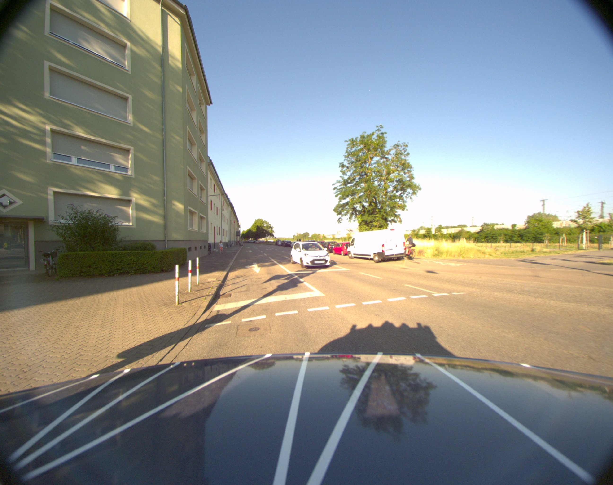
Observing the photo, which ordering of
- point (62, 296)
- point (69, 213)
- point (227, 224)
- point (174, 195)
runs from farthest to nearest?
1. point (227, 224)
2. point (174, 195)
3. point (69, 213)
4. point (62, 296)

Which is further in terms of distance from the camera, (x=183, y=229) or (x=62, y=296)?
(x=183, y=229)

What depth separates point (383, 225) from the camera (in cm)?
2831

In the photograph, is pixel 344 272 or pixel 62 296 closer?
pixel 62 296

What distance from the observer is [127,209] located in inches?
490

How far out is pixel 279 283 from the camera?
8.70 meters

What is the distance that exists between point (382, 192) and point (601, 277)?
1756cm

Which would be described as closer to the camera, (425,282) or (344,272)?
(425,282)

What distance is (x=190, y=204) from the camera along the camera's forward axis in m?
16.4

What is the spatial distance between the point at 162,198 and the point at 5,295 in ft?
26.8

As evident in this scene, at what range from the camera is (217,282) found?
8992 millimetres

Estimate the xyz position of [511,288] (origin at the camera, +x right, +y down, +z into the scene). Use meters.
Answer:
(7.14, 1.53, 7.54)

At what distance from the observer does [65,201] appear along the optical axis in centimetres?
1061

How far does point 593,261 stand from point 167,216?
27.6 meters

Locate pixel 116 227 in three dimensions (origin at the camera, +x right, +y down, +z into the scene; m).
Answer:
(-8.90, -0.80, 9.99)

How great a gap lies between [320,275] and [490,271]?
8.99 meters

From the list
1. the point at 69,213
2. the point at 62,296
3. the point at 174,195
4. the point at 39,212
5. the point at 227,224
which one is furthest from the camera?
the point at 227,224

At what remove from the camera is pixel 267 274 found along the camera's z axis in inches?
429

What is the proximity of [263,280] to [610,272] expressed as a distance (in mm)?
16026

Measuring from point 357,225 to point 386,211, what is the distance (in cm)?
777

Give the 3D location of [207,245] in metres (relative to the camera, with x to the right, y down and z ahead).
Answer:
(-10.76, 0.11, 23.04)

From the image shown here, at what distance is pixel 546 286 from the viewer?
8034 mm

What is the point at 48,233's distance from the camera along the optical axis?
8.39 metres
